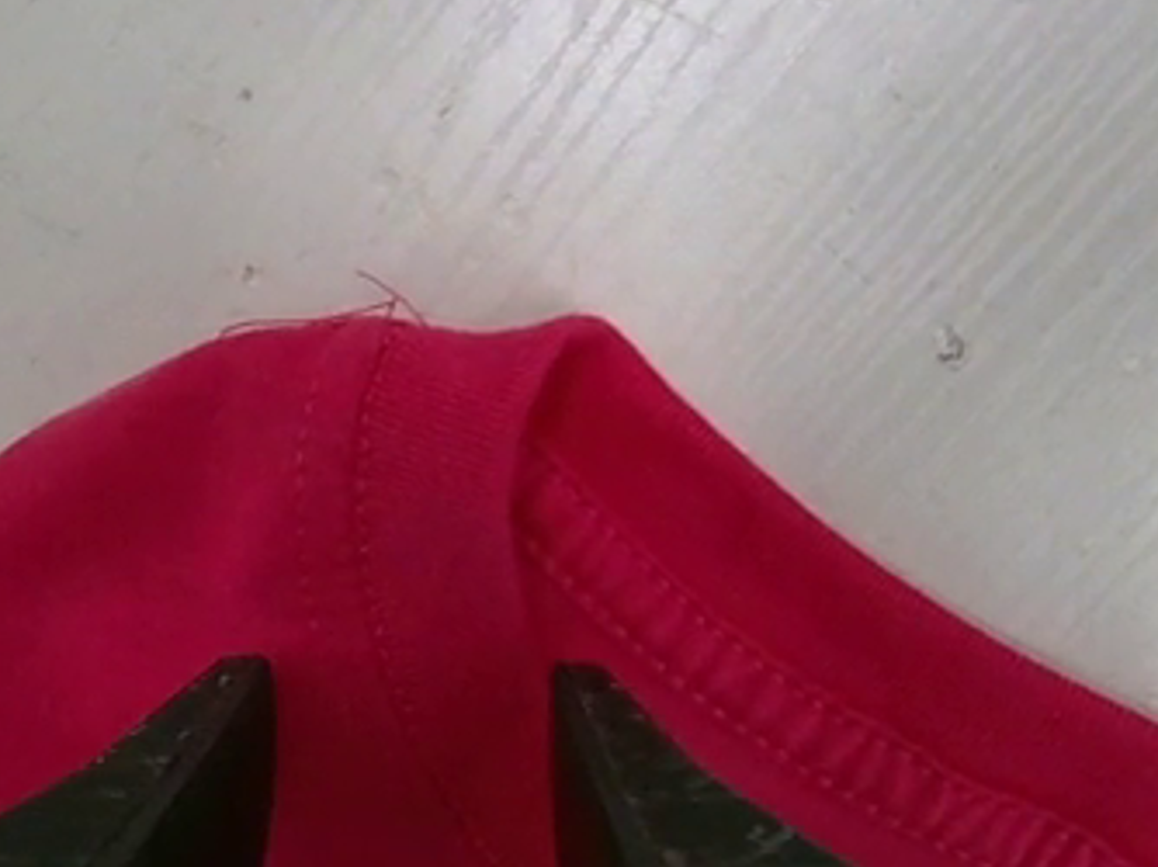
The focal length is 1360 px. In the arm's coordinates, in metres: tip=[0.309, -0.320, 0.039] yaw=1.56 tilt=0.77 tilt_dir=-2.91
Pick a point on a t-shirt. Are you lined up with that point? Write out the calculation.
T-shirt: at (410, 525)
Spot straight below the gripper: (412, 676)
Offset right in the picture ≈ 0.000 m
Offset up in the picture ≈ 0.017 m
Picture right, in the arm's axes = (cos(yaw), sin(yaw)) = (cos(1.56), sin(1.56)) = (0.011, 1.000)
Picture up, in the arm's axes = (-sin(yaw), cos(yaw)) = (-1.000, 0.011)
Move = offset right · picture right + offset up · picture up = 0.000 · (0.011, 1.000) + 0.017 · (-1.000, 0.011) = (-0.017, 0.000) m
Goal = tip + move = (0.309, -0.320) + (-0.017, 0.000) = (0.292, -0.320) m
Distance to move = √((-0.017)² + 0.000²) = 0.017 m
Lined up (within 0.02 m)? 0.017 < 0.02, so yes
